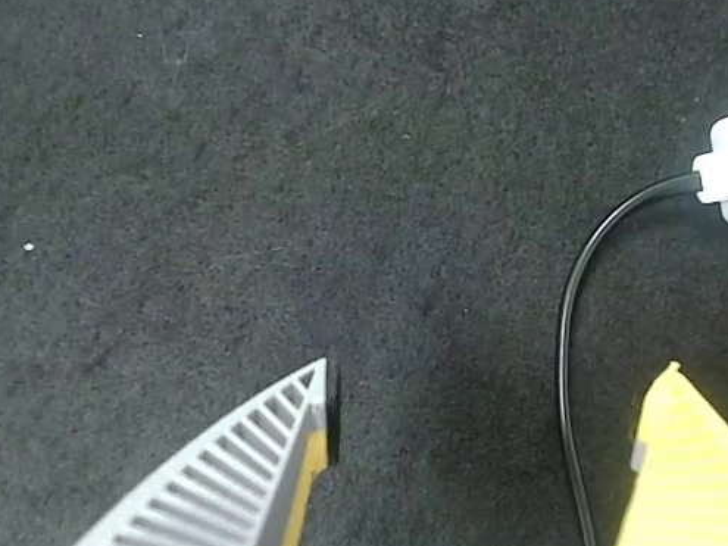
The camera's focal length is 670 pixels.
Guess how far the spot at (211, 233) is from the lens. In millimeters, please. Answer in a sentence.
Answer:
The spot at (211, 233) appears at a camera distance of 171 mm.
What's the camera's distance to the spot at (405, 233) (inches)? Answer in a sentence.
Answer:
The estimated depth of the spot at (405, 233) from the camera is 6.7 in.
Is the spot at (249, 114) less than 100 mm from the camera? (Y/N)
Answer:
N
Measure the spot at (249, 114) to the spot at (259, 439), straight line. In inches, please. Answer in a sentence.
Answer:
The 3D distance between the spot at (249, 114) and the spot at (259, 439) comes to 3.9 in.
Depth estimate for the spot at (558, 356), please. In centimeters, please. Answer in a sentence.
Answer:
The spot at (558, 356) is at a depth of 16.6 cm.
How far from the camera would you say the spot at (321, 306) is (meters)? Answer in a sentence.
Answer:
The camera is separated from the spot at (321, 306) by 0.168 m.
